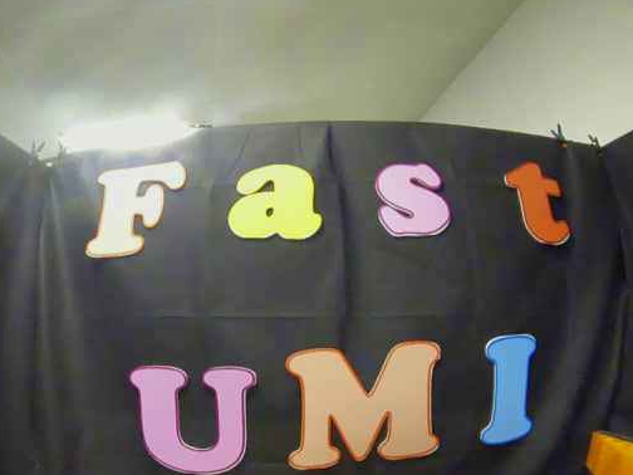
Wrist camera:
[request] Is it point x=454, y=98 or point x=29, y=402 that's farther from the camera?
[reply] Point x=454, y=98.
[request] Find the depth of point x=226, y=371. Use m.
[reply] 0.783 meters.
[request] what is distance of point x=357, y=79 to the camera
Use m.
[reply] 1.594 meters.
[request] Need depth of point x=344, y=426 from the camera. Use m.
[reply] 0.751 meters.
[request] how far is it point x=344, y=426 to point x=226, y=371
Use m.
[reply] 0.288 meters.
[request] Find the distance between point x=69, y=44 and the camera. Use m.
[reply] 1.126 meters.
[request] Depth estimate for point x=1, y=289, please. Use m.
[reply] 0.750 meters.
